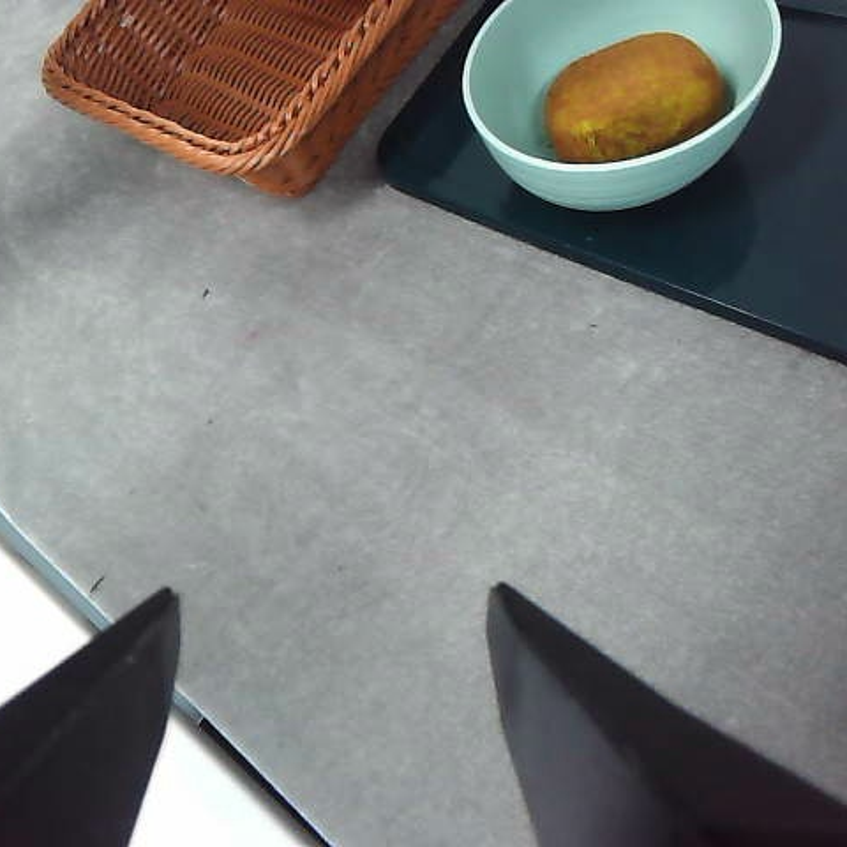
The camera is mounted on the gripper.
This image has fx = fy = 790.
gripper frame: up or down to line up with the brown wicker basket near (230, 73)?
Up

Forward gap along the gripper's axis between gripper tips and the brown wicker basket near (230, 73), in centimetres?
41.7cm

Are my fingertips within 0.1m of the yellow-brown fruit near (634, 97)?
Nope

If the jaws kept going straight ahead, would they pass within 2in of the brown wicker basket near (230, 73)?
Nope

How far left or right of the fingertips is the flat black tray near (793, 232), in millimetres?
185mm right

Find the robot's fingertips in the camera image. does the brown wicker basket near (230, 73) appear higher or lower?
Higher

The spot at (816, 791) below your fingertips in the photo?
Yep

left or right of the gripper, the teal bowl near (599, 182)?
Right

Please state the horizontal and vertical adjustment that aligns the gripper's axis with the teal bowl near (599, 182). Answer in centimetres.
10.2cm right / 4.7cm up

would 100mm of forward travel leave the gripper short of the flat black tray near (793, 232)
Yep

